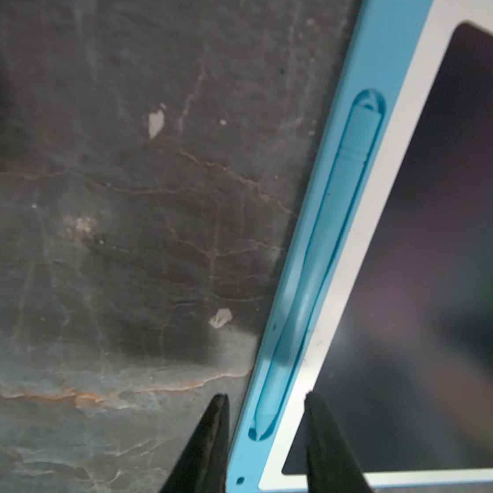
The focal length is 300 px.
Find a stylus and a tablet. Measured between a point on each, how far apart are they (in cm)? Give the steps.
Stylus: at (368, 106), depth ~ 8.1 cm
Tablet: at (477, 316), depth ~ 11.7 cm
Gap in the image plane ~ 8.3 cm
Depth gap = 11.7 - 8.1 = 3.6 cm
Distance = sqrt(gap in the image plane**2 + depth gap**2) = sqrt(8.3**2 + 3.6**2) = 9.0 cm
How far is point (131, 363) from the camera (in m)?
0.10
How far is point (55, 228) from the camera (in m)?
0.08
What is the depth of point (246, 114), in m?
0.08
